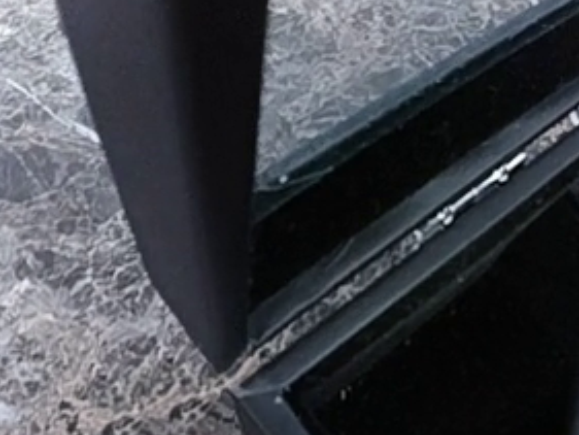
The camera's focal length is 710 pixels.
what is distance of the spot at (507, 198) to the camera
1: 28 cm
2: 19 cm
3: 13 cm
4: 40 cm
3

Which is nearer in depth, the spot at (563, 120) or the spot at (112, 213)?
1: the spot at (563, 120)
2: the spot at (112, 213)
1

distance from camera to the spot at (477, 378)?
1: 19 cm
2: 10 cm
1

For the spot at (398, 413) and the spot at (289, 77), whose distance to the camera is larger?
1: the spot at (289, 77)
2: the spot at (398, 413)
1

Tell me the distance from the viewpoint to the spot at (520, 322).
1: 11 cm
2: 34 cm
3: 20 cm
4: 60 cm
3

